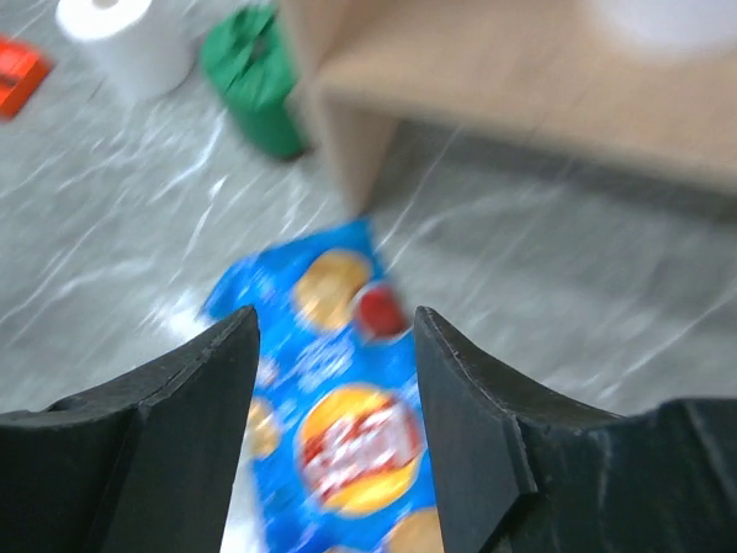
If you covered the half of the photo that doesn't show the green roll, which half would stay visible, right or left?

Left.

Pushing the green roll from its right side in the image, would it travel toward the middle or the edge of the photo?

The edge.

